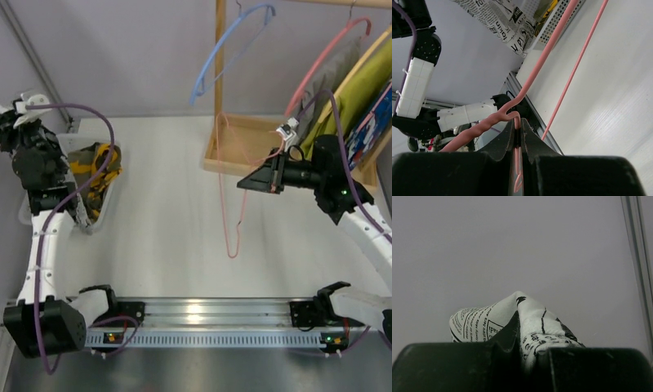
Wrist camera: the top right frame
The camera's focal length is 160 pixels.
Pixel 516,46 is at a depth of 0.532 meters.
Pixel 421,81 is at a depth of 0.431 meters.
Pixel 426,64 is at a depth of 0.415 meters.
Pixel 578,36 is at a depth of 0.511 meters.
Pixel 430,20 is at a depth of 0.389 meters.
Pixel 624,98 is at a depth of 0.358 meters.
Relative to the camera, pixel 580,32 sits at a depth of 0.504 meters.
